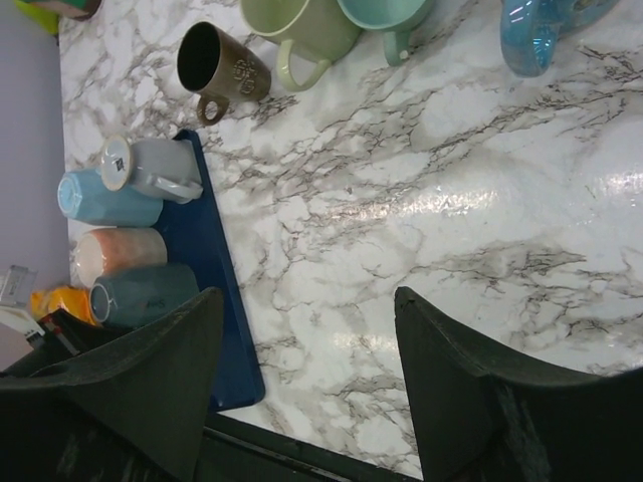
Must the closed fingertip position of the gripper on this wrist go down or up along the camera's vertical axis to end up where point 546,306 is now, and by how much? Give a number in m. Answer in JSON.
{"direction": "down", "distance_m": 0.030}

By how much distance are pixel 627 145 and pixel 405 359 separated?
0.258 metres

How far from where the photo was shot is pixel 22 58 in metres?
0.713

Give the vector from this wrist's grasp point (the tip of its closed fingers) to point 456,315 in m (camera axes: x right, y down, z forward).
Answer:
(0.121, 0.043, 0.192)

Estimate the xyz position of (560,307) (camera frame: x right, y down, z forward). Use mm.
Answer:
(179, 49, 297)

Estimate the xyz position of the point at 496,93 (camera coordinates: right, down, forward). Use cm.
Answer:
(14.0, -12.1, 31.7)

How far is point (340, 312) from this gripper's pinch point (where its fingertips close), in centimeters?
26.4

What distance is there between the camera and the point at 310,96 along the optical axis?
418 millimetres

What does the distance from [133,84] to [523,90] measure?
1.809 feet

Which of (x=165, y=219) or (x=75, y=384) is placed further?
(x=165, y=219)

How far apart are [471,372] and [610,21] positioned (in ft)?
1.059

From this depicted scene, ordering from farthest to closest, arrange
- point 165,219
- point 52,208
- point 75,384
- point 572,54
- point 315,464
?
point 52,208 → point 165,219 → point 315,464 → point 572,54 → point 75,384

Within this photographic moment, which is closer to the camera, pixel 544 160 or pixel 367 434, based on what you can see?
pixel 544 160

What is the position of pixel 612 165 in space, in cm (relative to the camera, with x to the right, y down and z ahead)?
(20.4, -5.5, 27.6)

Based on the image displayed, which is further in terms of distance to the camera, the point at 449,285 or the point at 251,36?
the point at 251,36

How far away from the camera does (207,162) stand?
20.13 inches

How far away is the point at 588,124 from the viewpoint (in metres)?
0.283

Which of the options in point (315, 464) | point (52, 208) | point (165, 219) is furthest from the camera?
point (52, 208)

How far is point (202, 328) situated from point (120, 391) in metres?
0.048

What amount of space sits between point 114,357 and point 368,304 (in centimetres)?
32.0

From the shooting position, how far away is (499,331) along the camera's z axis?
32.2 cm

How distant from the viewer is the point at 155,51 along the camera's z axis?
1.858 feet

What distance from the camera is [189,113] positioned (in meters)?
0.529

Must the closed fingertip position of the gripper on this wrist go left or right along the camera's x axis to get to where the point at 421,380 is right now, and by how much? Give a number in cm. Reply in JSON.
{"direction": "right", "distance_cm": 3.2}

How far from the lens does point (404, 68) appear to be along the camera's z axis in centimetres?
36.0

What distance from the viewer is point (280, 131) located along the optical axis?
44.3 centimetres

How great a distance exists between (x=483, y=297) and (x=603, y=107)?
0.540ft
